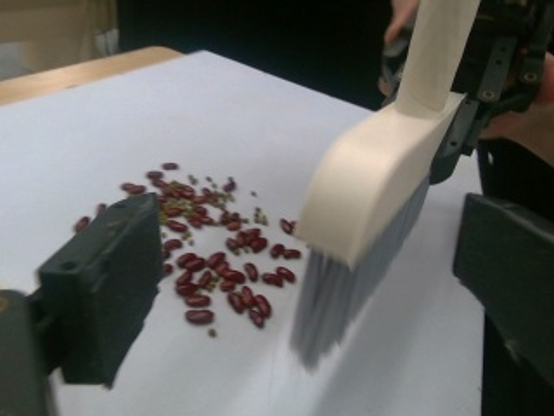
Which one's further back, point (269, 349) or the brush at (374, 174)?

point (269, 349)

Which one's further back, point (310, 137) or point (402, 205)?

point (310, 137)

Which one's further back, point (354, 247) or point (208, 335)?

point (208, 335)

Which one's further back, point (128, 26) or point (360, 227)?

point (128, 26)

